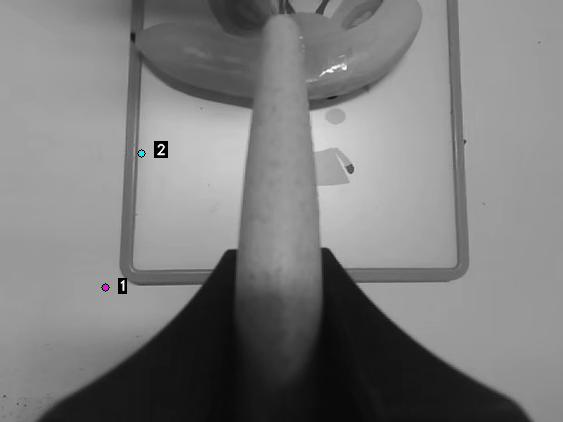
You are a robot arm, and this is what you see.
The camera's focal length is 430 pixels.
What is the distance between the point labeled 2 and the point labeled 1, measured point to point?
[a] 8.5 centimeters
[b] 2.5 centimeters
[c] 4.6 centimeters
[a]

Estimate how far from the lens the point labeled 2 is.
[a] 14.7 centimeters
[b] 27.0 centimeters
[b]

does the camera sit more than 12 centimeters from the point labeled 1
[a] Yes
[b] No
[a]

